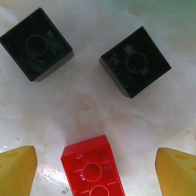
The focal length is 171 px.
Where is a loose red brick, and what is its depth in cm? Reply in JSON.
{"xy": [88, 161], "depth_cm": 10.6}
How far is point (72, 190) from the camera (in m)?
0.105
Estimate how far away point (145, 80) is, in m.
0.105
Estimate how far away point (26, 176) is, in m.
0.081
